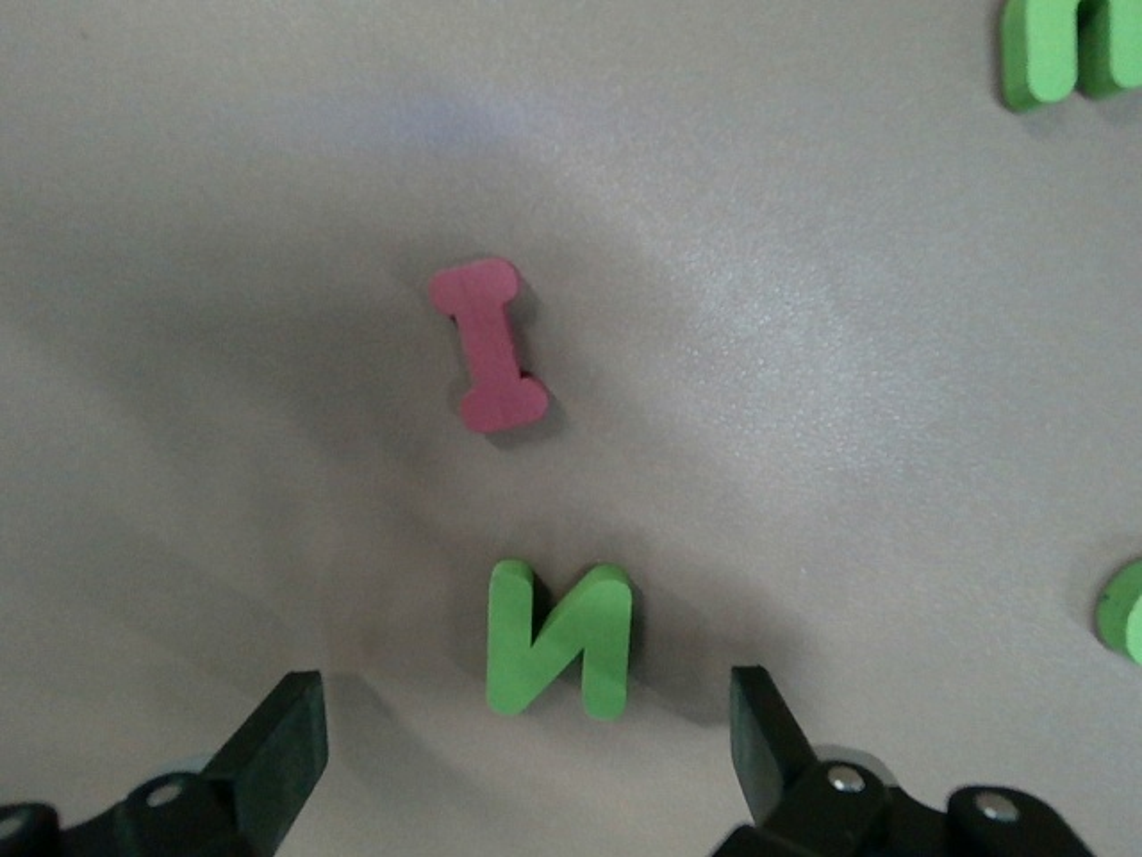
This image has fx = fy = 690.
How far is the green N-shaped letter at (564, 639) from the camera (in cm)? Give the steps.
Actual size ≈ 2.9 cm
Edge pixels: (489, 637), (628, 642)
Size in pixels = sqrt((628 - 489)^2 + (642 - 637)^2) = 139 px
Depth = focal length * actual size / size in pixels = 690 * 2.9 / 139 = 14.4 cm
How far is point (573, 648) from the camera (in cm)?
14.2
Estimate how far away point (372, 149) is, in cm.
13.2
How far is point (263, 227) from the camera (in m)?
0.134
